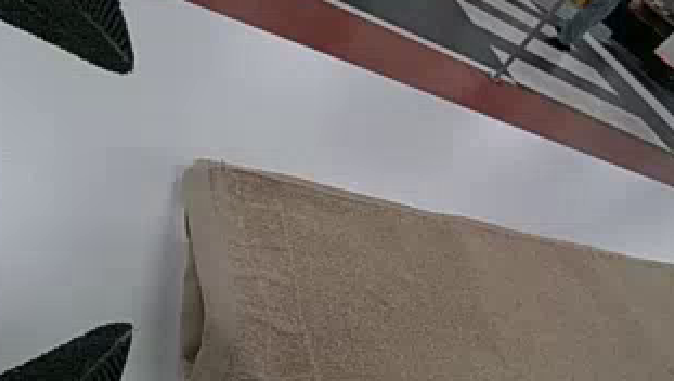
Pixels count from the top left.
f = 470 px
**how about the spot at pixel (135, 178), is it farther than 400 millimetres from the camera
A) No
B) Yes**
A)

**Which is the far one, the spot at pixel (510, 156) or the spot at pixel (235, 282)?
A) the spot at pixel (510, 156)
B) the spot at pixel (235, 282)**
A)

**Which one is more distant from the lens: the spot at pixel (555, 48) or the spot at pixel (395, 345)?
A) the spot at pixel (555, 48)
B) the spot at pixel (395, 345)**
A)

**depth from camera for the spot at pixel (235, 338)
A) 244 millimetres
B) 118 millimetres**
A)

